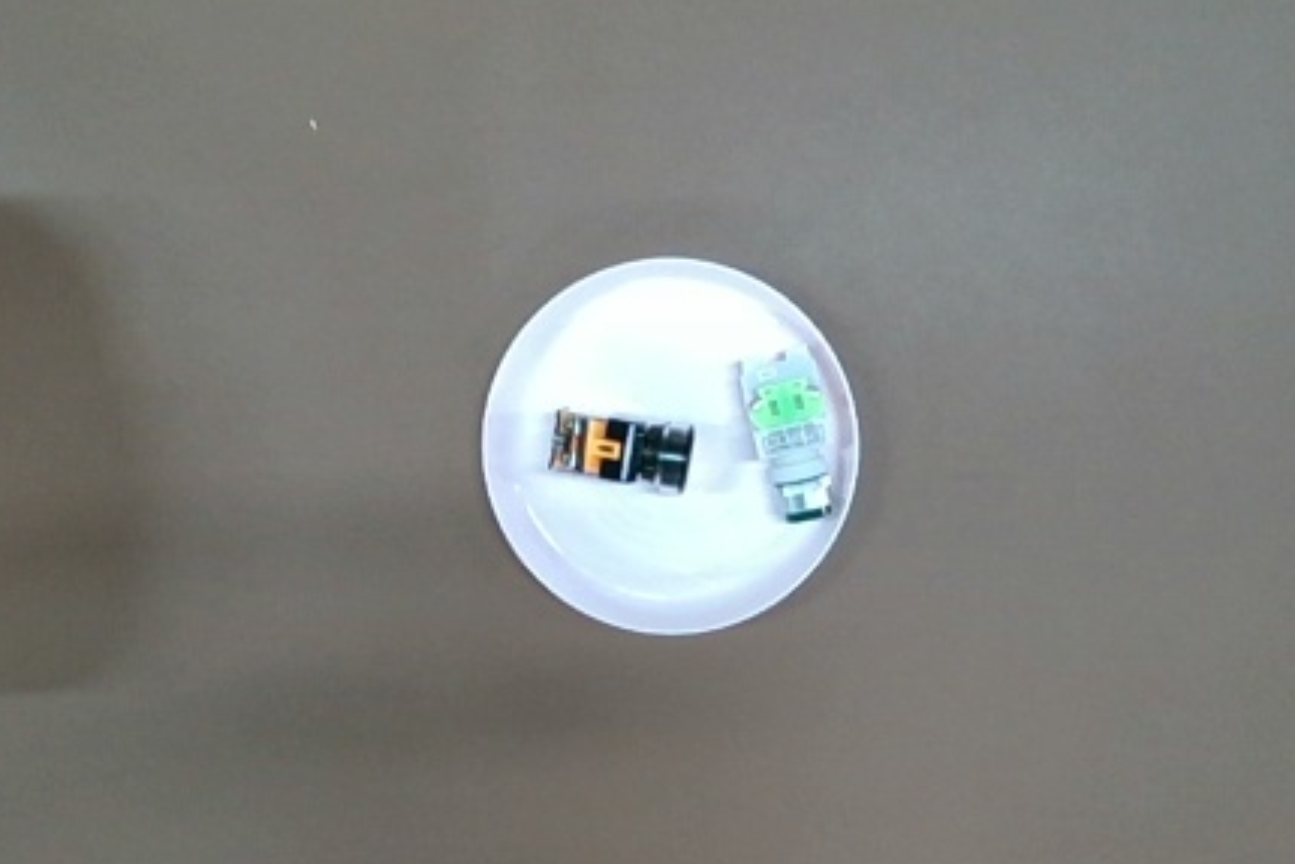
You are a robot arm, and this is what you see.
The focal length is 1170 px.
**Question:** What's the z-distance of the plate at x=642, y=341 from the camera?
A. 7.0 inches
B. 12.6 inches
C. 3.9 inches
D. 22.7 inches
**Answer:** D

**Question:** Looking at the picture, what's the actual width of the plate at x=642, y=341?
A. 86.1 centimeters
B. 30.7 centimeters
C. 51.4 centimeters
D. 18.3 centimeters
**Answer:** D

